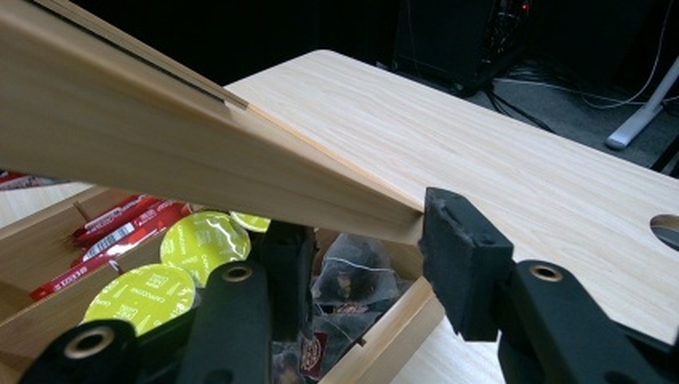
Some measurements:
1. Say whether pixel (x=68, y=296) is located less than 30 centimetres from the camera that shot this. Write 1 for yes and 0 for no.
1
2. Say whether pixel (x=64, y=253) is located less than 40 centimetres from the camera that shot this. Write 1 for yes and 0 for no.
1
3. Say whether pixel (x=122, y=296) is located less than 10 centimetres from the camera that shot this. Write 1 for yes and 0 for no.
0
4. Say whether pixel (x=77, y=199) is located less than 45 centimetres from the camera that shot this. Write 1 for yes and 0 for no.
1
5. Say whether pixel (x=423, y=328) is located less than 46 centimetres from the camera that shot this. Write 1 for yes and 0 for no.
1
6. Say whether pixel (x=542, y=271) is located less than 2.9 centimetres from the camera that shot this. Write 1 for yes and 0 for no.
0
